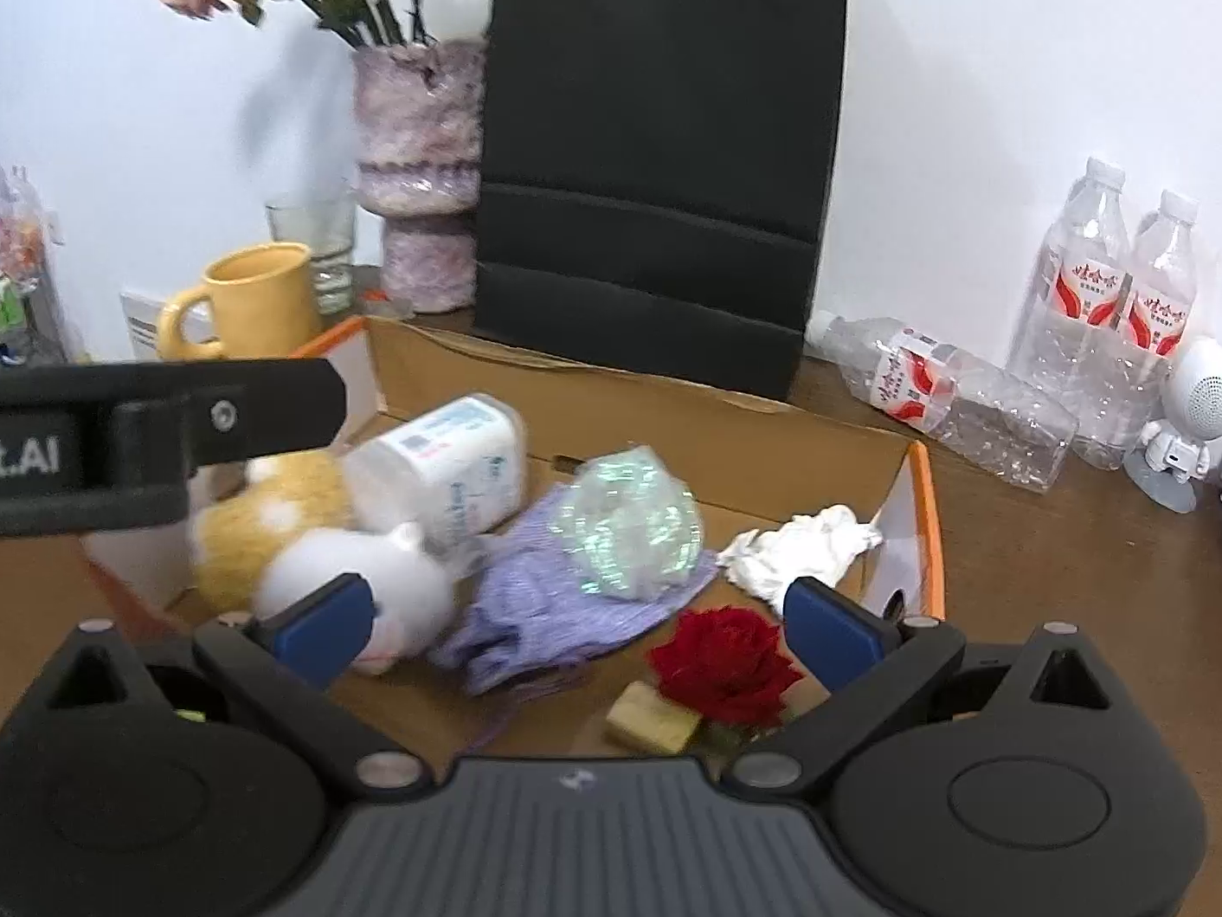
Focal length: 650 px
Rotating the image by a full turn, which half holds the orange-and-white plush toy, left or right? left
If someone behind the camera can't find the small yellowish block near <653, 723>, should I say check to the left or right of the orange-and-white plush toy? right
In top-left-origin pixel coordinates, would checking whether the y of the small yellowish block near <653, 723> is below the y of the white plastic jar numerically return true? no
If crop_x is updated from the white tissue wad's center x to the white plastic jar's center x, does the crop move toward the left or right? left
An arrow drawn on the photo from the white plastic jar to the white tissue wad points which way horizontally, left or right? right
